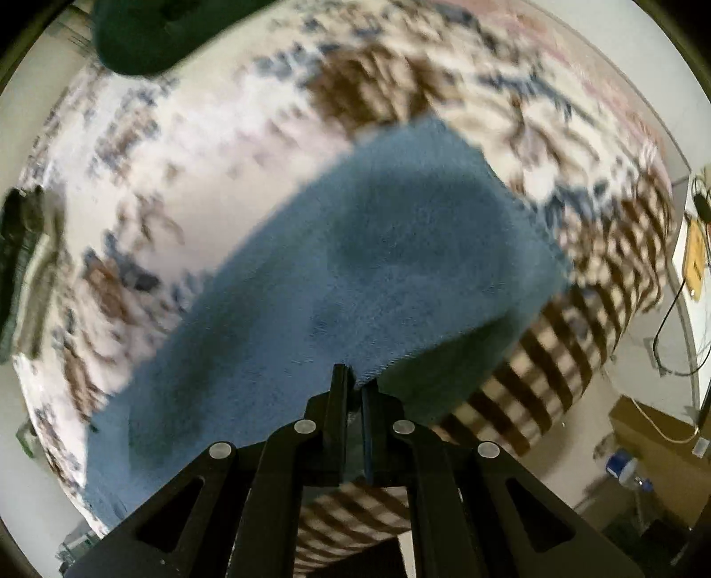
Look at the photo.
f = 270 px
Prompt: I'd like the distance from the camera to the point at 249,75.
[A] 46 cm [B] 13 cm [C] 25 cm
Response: C

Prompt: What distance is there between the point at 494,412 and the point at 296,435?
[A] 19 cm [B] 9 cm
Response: A

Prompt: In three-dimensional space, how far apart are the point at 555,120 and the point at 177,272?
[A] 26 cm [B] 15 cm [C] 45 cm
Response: C

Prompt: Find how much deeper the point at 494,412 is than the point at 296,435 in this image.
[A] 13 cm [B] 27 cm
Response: A

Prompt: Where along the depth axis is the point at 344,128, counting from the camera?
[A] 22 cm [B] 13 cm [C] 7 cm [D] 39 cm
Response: A

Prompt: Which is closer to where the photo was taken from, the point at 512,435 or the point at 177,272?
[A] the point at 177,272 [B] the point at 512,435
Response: B

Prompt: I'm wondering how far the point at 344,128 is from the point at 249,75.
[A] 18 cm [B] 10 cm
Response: A

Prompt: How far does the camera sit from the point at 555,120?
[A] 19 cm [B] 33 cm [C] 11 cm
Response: A

